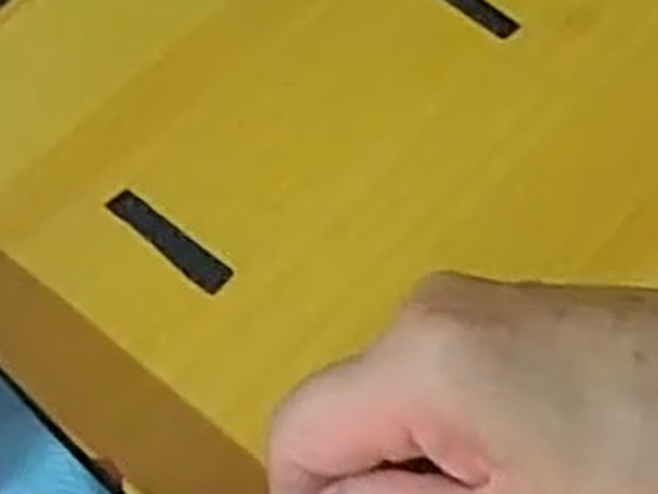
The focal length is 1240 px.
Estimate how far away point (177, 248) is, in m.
0.372
